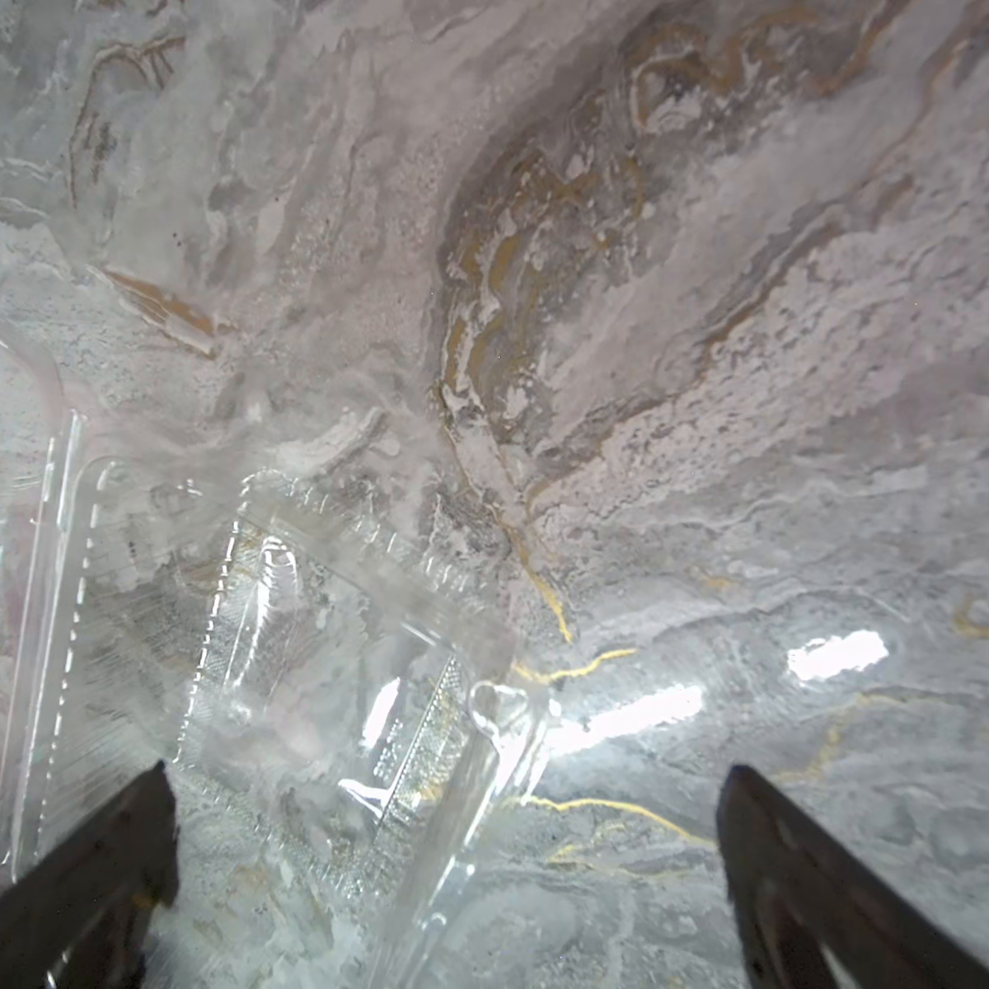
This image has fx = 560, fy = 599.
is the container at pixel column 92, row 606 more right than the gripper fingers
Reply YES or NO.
NO.
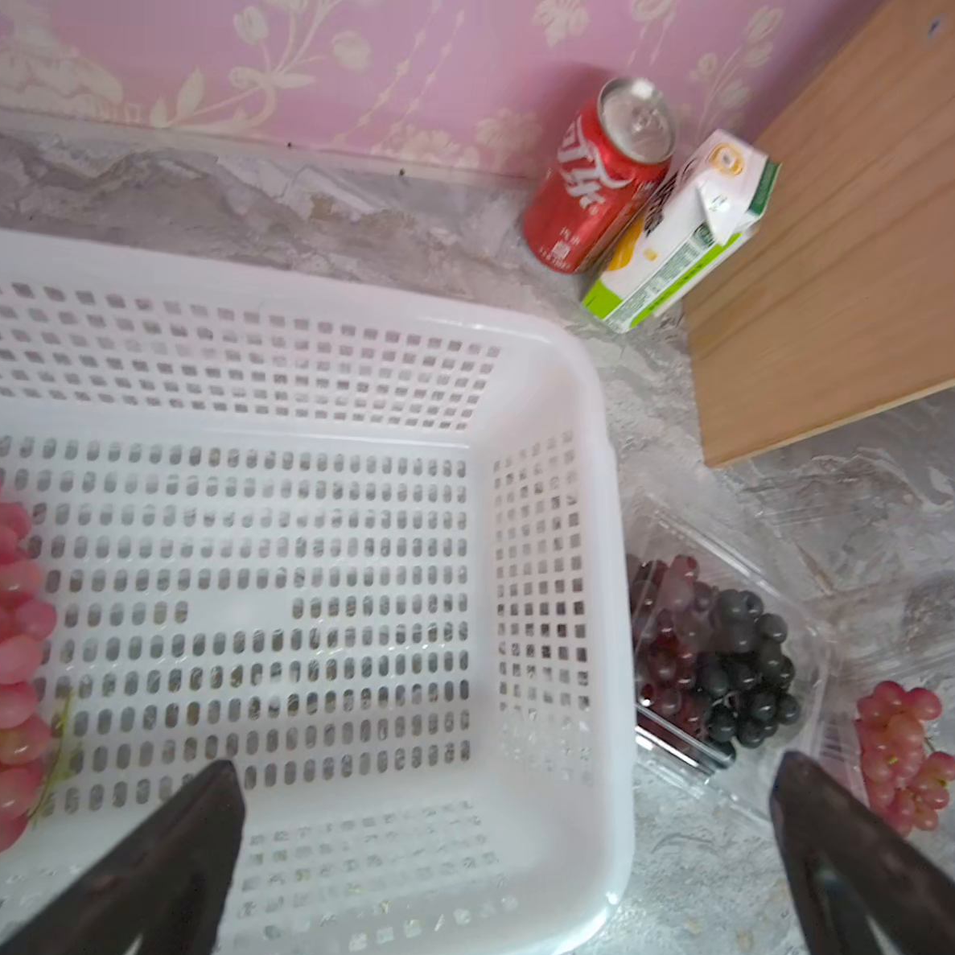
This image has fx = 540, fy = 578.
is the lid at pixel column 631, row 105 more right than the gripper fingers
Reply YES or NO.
YES.
